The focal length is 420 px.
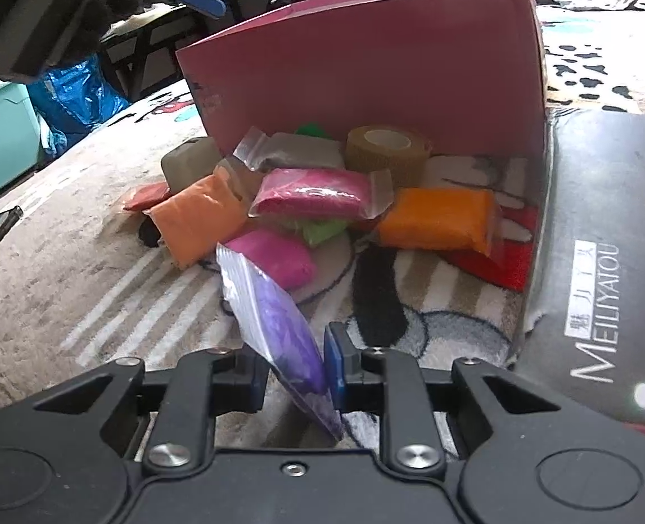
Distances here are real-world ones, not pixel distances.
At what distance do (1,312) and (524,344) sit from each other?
0.342 metres

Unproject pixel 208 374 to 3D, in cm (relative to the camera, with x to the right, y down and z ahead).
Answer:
(-2.4, 2.4, 8.4)

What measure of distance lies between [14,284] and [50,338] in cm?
11.5

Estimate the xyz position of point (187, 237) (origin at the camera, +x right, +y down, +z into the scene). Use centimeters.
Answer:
(-7.7, -1.4, 23.1)

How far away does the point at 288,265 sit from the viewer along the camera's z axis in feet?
0.642

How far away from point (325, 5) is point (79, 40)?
0.303 m

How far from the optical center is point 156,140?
18.43 inches

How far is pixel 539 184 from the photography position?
0.688 feet

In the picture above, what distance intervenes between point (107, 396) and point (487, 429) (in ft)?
0.225

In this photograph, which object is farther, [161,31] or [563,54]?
[161,31]

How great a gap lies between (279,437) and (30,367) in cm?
16.9

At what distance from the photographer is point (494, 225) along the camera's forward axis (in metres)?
0.185

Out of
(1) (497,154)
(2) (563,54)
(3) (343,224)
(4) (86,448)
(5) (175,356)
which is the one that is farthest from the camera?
(2) (563,54)

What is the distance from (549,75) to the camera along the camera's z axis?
0.337 m

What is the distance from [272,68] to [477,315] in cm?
21.4

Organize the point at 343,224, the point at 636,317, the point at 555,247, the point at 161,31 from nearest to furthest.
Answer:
the point at 636,317
the point at 555,247
the point at 343,224
the point at 161,31

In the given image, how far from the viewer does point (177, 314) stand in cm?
20.7

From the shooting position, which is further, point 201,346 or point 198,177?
point 198,177

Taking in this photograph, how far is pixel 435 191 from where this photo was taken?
0.202 metres

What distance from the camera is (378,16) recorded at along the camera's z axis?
213 millimetres

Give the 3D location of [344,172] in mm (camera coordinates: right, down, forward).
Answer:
(12, -46, 212)

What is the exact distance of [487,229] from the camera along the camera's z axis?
18.1 cm

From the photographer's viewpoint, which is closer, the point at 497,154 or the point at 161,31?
the point at 497,154
